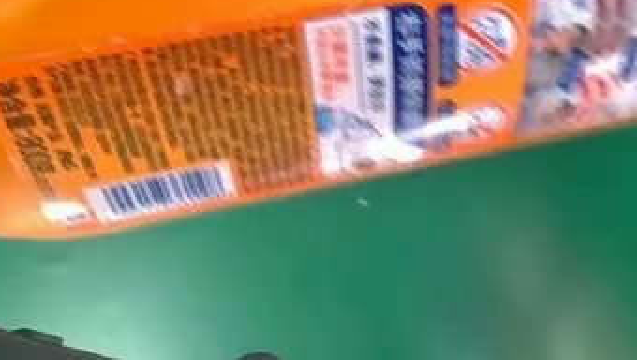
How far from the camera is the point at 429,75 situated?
0.581 feet

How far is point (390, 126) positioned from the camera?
0.184 metres

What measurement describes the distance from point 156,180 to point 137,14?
0.040 m

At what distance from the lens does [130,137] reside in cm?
17.5

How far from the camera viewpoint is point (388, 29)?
0.551 feet

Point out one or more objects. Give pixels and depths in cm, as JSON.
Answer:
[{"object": "label", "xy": [375, 92], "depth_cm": 17.8}]

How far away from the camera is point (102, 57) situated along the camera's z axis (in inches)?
6.39

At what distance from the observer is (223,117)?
0.576ft

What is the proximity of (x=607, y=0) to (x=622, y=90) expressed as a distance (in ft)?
0.088

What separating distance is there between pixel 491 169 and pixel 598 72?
12.5 cm

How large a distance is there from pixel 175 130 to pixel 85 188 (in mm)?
25

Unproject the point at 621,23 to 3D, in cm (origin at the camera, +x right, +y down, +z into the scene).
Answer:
(6.8, -3.5, 17.6)

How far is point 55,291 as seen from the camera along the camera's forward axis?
0.332m

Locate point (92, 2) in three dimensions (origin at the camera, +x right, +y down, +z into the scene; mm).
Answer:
(-43, -34, 159)

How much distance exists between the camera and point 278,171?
0.619ft
